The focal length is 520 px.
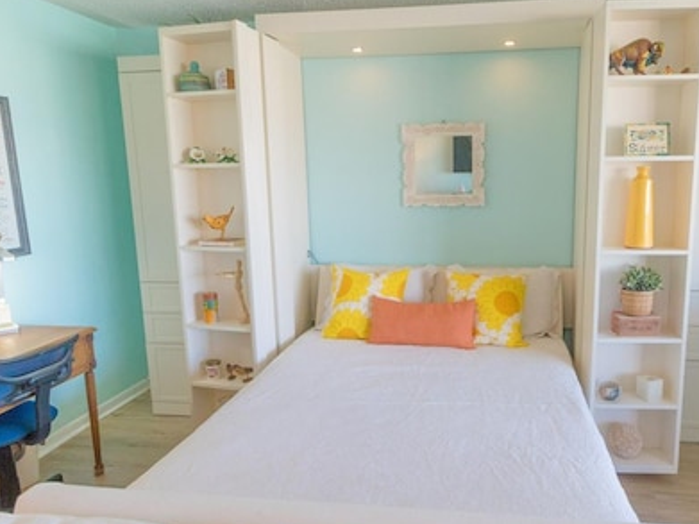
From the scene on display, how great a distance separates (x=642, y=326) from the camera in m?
2.32

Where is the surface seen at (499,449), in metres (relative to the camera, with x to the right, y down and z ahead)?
(0.49, 0.61, 1.61)

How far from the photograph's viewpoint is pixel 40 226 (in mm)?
3092

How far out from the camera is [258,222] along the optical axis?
109 inches

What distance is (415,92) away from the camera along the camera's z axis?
3.02m

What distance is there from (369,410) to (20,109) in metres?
2.43

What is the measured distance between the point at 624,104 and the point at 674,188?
490 mm

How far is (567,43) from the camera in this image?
269 centimetres

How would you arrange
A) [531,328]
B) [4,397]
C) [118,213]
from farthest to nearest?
[118,213] > [531,328] > [4,397]

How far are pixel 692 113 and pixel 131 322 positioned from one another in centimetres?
357

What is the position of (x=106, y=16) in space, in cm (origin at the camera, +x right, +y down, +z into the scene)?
(-142, -146, 334)

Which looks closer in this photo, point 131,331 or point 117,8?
point 117,8

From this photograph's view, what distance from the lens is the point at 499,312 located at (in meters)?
2.64

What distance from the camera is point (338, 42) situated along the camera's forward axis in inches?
110

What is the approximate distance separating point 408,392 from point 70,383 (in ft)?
7.15

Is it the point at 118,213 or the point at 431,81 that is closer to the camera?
the point at 431,81

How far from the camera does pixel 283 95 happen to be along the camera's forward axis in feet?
9.69

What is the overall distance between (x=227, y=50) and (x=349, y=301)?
1492mm

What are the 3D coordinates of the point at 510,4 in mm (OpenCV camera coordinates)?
(763, -1208, 2358)

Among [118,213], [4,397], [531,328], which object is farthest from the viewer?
[118,213]

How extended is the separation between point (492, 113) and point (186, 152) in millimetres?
1723

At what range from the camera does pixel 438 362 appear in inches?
94.4
